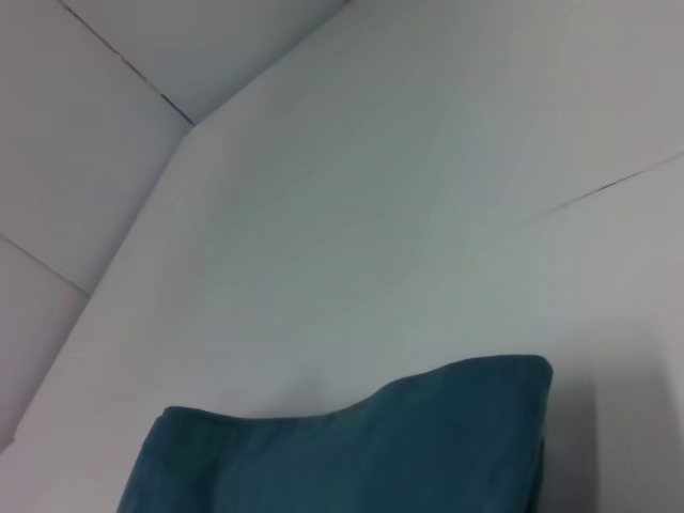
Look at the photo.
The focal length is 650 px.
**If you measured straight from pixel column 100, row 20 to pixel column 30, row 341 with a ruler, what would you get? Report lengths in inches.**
19.6 in or so.

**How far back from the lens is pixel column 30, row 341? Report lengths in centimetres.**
Depth: 82.4 cm.

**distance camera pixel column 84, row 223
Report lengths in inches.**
It's about 36.4 in away.

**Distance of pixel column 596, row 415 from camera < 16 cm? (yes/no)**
No.

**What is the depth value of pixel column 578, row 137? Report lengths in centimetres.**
36.4 cm.

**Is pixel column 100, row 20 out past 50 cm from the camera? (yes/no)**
Yes.

